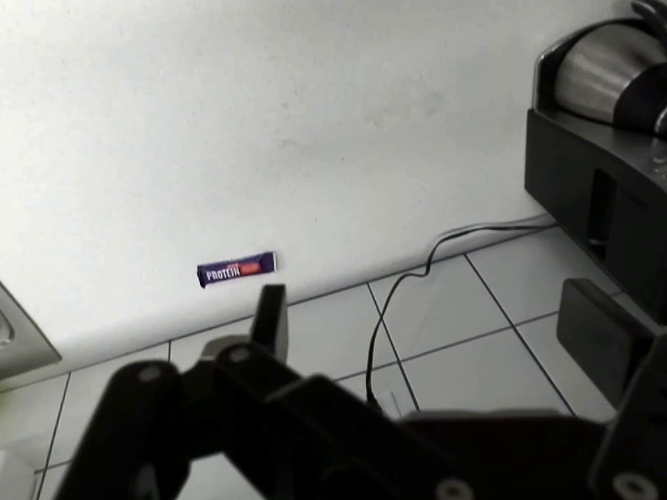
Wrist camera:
What's the straight distance from pixel 226,256 over to the purple protein bar at 236,268? [inches] Answer in a sentence.
=> From pixel 226,256 to the purple protein bar at 236,268 it is 1.3 inches.
What's the straight distance from pixel 333,192 over to pixel 581,410? [inches] Answer in a sentence.
=> From pixel 333,192 to pixel 581,410 it is 19.7 inches.
What's the straight distance from pixel 355,380 over to pixel 129,57? [inches] Answer in a sentence.
=> From pixel 355,380 to pixel 129,57 it is 23.4 inches.
What's the straight distance from pixel 452,68 over to pixel 451,38? [inches] Answer in a sentence.
=> From pixel 452,68 to pixel 451,38 it is 1.8 inches.
Say which is more distant from the camera: pixel 129,57 or the purple protein bar at 236,268. Answer in a sentence.
=> As for pixel 129,57 and the purple protein bar at 236,268, the farther away is the purple protein bar at 236,268.
Checking: how far is pixel 226,256 from my camera right now? [inches] Answer in a sentence.
=> Pixel 226,256 has a depth from the camera of 35.7 inches.
I'd like to know which is nearer the camera: pixel 333,192 or pixel 581,410. Answer in a sentence.
=> Between pixel 333,192 and pixel 581,410, the lens is nearest to pixel 581,410.
How far away from the viewer does pixel 451,38 sit? [inches] Answer in a sentence.
=> Judging by eye, pixel 451,38 is 29.6 inches from the camera.
